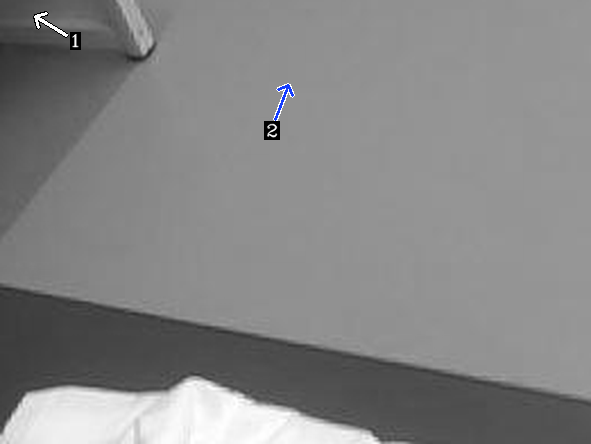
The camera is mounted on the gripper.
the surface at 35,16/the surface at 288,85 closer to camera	the surface at 288,85
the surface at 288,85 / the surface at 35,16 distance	0.78 m
